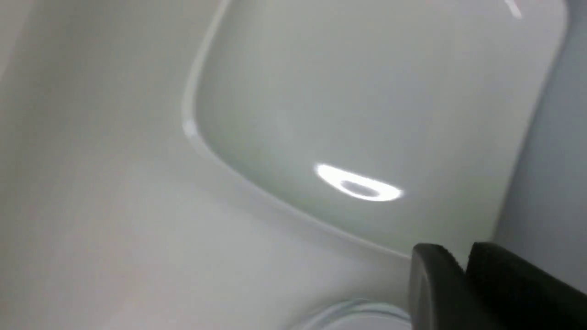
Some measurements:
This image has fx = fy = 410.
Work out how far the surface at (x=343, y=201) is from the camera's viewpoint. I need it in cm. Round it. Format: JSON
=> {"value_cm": 26}
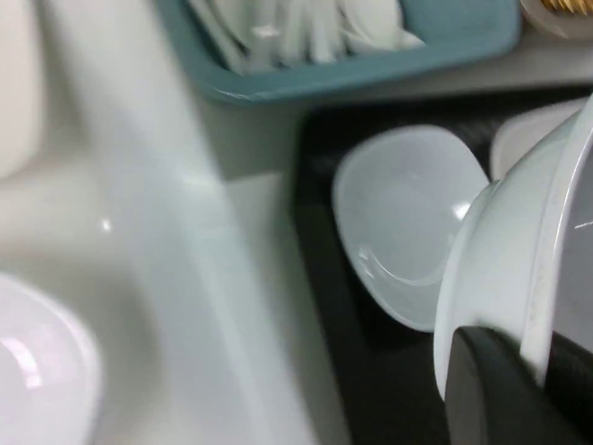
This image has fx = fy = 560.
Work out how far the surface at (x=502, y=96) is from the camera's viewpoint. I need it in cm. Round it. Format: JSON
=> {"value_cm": 45}
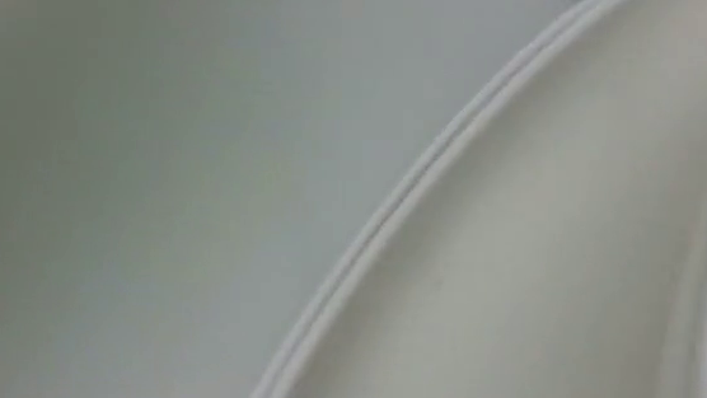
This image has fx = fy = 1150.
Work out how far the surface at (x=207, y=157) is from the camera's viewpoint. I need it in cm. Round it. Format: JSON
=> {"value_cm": 26}
